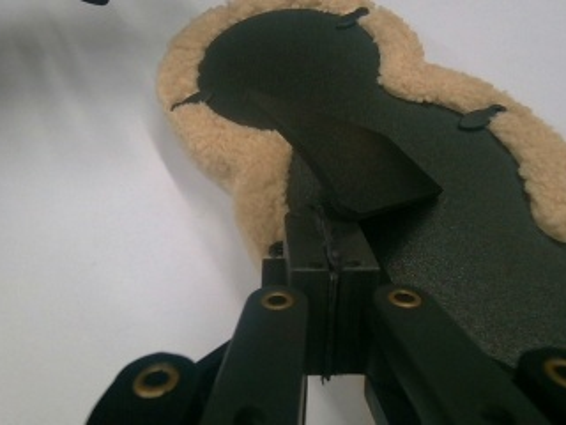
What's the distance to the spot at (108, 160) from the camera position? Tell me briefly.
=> 19.6 centimeters or so.
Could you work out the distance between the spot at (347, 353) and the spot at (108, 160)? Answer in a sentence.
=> The distance is about 16.5 centimeters.
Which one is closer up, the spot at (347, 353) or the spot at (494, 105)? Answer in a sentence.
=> The spot at (347, 353) is closest.
